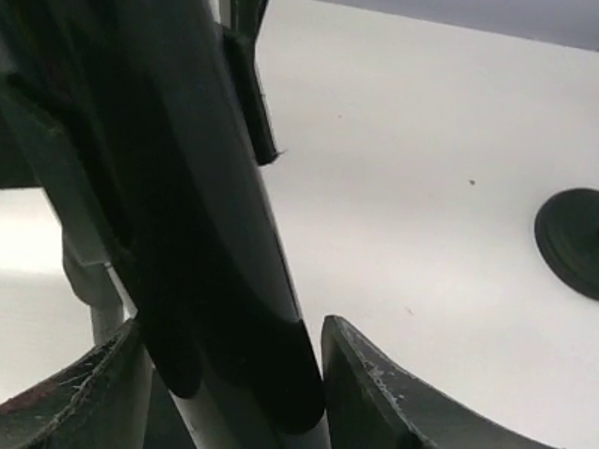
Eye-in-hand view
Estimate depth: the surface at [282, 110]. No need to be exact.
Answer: 22 in
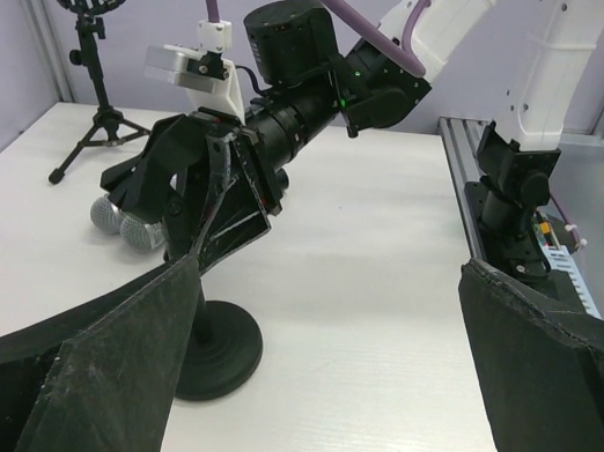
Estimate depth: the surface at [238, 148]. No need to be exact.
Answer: 13 in
